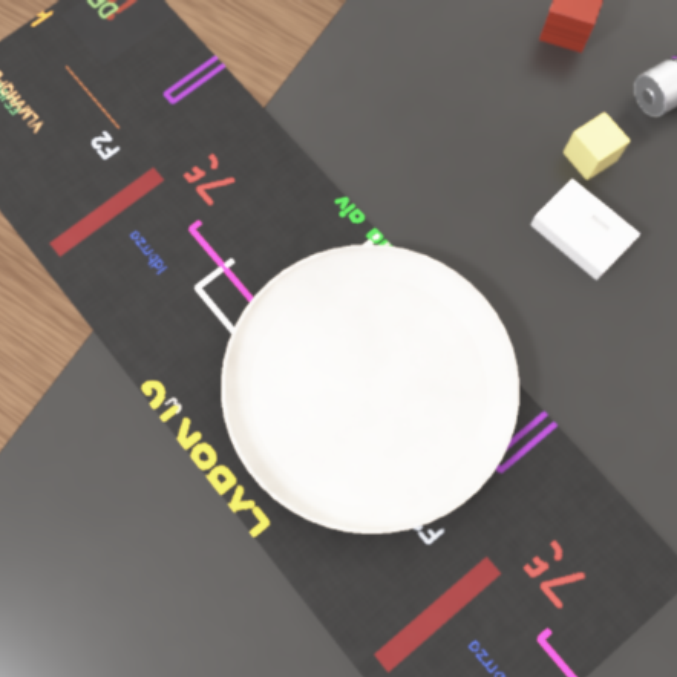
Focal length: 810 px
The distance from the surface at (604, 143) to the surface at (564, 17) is 4.1 inches.
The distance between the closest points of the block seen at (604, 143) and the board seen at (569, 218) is 0.6 inches.
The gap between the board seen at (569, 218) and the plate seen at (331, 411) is 2.9 inches.
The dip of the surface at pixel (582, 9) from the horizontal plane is 1 degree.
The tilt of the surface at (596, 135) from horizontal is 0 degrees.
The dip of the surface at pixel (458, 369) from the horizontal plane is 0 degrees.
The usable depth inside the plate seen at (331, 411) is 0.6 inches.
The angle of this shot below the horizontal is 73 degrees.
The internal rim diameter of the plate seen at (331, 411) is 7.6 inches.
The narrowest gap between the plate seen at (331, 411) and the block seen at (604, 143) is 5.0 inches.
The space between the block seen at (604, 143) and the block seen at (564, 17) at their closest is 2.7 inches.
